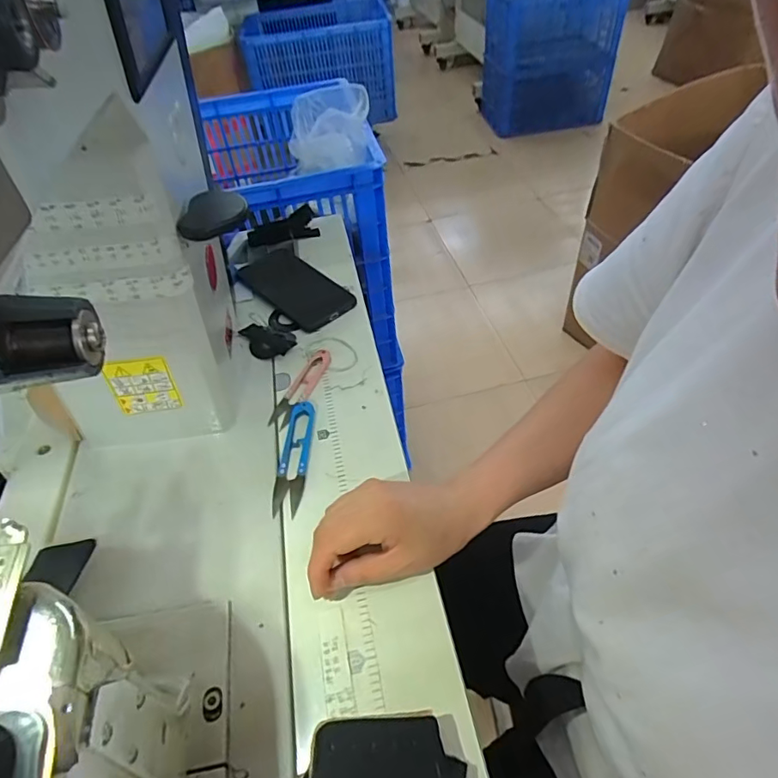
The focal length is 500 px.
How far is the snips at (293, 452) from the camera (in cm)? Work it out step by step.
Opposite edges: (310, 402), (293, 518)
Physical span ~ 10.6 cm
Span in the image = sqrt((310 - 293)**2 + (518 - 402)**2) = 117 px
Depth = focal length * physical span / span in the image = 500 * 10.6 / 117 = 45.3 cm
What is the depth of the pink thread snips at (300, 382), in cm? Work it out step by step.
Opposite edges: (327, 350), (273, 424)
Physical span ~ 9.3 cm
Span in the image = sqrt((327 - 273)**2 + (424 - 350)**2) = 92 px
Depth = focal length * physical span / span in the image = 500 * 9.3 / 92 = 50.5 cm
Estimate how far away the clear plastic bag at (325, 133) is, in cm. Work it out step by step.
Opposite edges: (340, 80), (340, 169)
Physical span ~ 13.6 cm
Span in the image = 169 - 80 = 89 px
Depth = focal length * physical span / span in the image = 500 * 13.6 / 89 = 76.4 cm
